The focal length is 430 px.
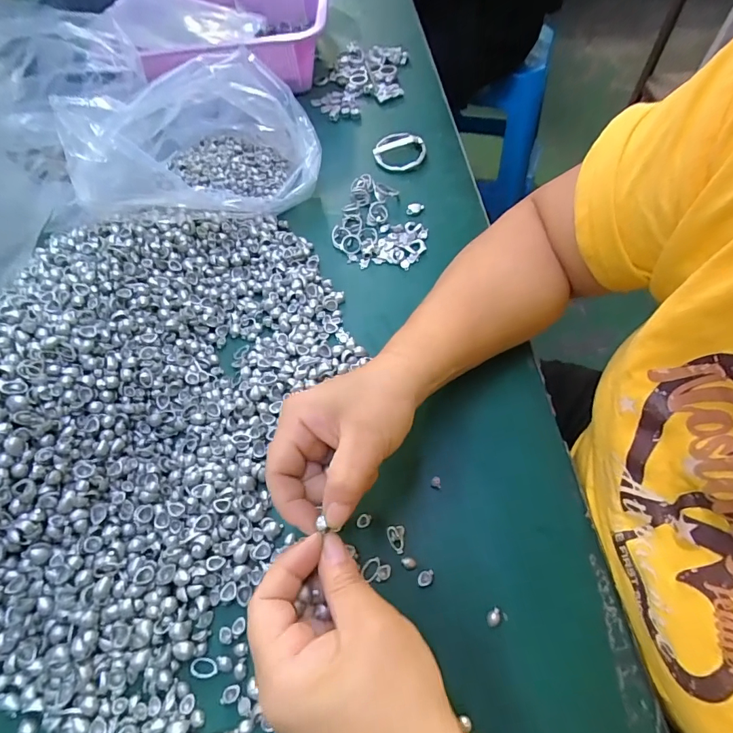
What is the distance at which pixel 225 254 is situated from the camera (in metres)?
0.42

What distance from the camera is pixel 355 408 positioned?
0.24 m

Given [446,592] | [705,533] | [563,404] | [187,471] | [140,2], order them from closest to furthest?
1. [705,533]
2. [446,592]
3. [187,471]
4. [563,404]
5. [140,2]

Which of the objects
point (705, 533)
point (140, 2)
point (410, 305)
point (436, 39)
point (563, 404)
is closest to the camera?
point (705, 533)

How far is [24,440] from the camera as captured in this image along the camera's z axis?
29.1cm

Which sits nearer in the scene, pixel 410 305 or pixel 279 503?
pixel 279 503

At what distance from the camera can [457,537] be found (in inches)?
11.29

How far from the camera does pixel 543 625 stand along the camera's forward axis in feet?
0.86

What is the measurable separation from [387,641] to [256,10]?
2.414 feet

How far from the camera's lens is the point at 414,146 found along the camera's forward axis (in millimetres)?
483

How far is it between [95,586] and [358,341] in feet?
0.81

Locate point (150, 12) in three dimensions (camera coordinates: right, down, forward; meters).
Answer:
(-0.293, -0.480, 0.569)

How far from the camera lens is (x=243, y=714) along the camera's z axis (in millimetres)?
246

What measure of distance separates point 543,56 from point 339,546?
44.41 inches

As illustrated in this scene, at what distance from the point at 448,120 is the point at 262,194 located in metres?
0.24

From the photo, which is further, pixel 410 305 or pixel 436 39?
pixel 436 39

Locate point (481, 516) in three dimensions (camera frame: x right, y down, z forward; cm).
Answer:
(7.7, 10.1, 29.2)

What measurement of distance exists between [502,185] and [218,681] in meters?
1.25

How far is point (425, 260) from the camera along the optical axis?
16.25 inches

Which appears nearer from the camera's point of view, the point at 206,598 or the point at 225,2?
the point at 206,598

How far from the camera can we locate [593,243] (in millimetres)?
277

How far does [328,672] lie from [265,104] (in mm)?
481

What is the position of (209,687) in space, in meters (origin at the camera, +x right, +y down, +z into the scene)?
(-0.093, 0.189, 0.254)
